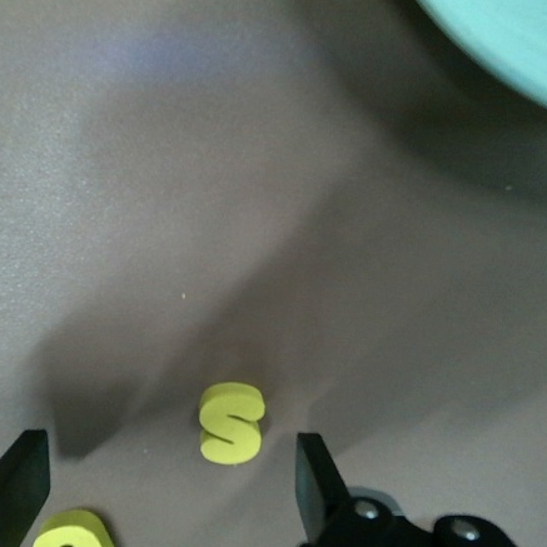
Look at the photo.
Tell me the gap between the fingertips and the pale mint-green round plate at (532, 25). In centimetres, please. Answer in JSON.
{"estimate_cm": 15.8}

